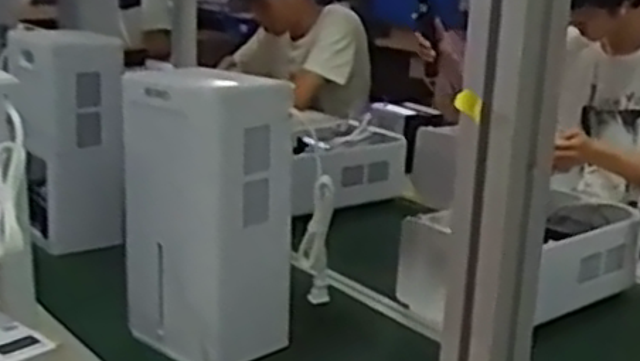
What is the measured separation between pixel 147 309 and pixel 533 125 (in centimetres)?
79.1

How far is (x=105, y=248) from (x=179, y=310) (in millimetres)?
442

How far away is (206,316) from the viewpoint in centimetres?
116.1

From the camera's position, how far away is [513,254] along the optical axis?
0.54 m

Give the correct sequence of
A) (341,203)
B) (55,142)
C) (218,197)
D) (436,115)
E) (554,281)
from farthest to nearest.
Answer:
(436,115) → (341,203) → (55,142) → (554,281) → (218,197)

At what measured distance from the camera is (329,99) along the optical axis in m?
2.84

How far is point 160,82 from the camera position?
1.12 m

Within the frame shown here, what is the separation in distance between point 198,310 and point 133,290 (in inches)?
3.78

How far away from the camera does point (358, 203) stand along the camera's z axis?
185.1 cm

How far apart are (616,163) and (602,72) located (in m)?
0.23

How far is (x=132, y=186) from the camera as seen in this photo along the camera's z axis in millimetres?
1158

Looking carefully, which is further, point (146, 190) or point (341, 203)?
point (341, 203)

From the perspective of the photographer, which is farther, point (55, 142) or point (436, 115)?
point (436, 115)

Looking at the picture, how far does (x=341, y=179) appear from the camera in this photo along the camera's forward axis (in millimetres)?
1822

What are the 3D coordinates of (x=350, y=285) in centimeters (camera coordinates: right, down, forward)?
(4.6, 16.0, 135.9)

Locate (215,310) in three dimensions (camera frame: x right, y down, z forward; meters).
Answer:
(-0.135, 0.169, 1.158)

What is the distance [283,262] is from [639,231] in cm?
62.2

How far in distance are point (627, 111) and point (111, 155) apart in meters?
1.19

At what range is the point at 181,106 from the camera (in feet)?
3.59

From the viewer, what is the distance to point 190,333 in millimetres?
1163

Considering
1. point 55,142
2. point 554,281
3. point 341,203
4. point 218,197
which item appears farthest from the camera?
point 341,203

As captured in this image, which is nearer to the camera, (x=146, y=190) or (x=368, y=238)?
(x=146, y=190)

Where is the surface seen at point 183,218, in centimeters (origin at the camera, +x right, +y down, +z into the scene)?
(-17.6, 4.9, 114.8)
